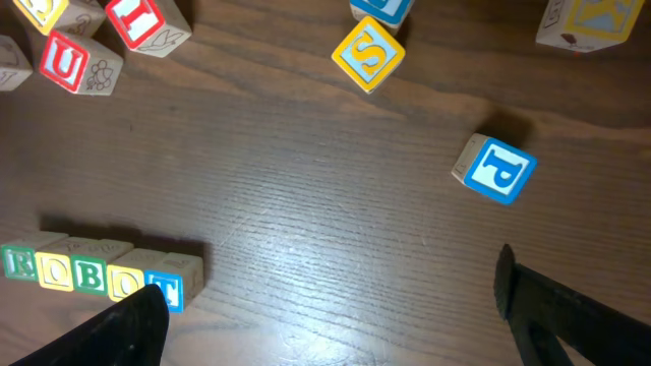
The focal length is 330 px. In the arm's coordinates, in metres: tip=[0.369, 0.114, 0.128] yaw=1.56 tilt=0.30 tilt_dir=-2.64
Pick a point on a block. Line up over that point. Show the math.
Block: at (493, 168)
Going straight down, the gripper lands at: (353, 200)
Error right in the picture ≈ 0.078 m
Error up in the picture ≈ 0.028 m
Picture right, in the arm's axes = (cos(yaw), sin(yaw)) = (cos(1.56), sin(1.56)) = (0.011, 1.000)
Picture up, in the arm's axes = (-sin(yaw), cos(yaw)) = (-1.000, 0.011)
Move = error right · picture right + error up · picture up = 0.078 · (0.011, 1.000) + 0.028 · (-1.000, 0.011) = (-0.027, 0.078) m
Goal = tip + move = (0.369, 0.114) + (-0.027, 0.078) = (0.342, 0.192) m
Distance to move = √((-0.027)² + 0.078²) = 0.083 m
Lined up before the move (within 0.02 m)? 0.083 ≥ 0.02, so no
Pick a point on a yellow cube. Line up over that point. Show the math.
Yellow cube: at (369, 54)
Going straight down, the gripper lands at: (353, 200)
Error right in the picture ≈ 0.009 m
Error up in the picture ≈ 0.089 m
Picture right, in the arm's axes = (cos(yaw), sin(yaw)) = (cos(1.56), sin(1.56)) = (0.011, 1.000)
Picture up, in the arm's axes = (-sin(yaw), cos(yaw)) = (-1.000, 0.011)
Move = error right · picture right + error up · picture up = 0.009 · (0.011, 1.000) + 0.089 · (-1.000, 0.011) = (-0.089, 0.010) m
Goal = tip + move = (0.369, 0.114) + (-0.089, 0.010) = (0.280, 0.124) m
Distance to move = √((-0.089)² + 0.010²) = 0.090 m
Lined up before the move (within 0.02 m)? 0.090 ≥ 0.02, so no
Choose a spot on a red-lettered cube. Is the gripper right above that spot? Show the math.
Red-lettered cube: at (148, 20)
Going straight down, the gripper lands at: (353, 200)
Error right in the picture ≈ -0.119 m
Error up in the picture ≈ 0.111 m
Picture right, in the arm's axes = (cos(yaw), sin(yaw)) = (cos(1.56), sin(1.56)) = (0.011, 1.000)
Picture up, in the arm's axes = (-sin(yaw), cos(yaw)) = (-1.000, 0.011)
Move = error right · picture right + error up · picture up = -0.119 · (0.011, 1.000) + 0.111 · (-1.000, 0.011) = (-0.112, -0.118) m
Goal = tip + move = (0.369, 0.114) + (-0.112, -0.118) = (0.257, -0.004) m
Distance to move = √((-0.112)² + (-0.118)²) = 0.163 m
Lined up (within 0.02 m)? 0.163 ≥ 0.02, so no
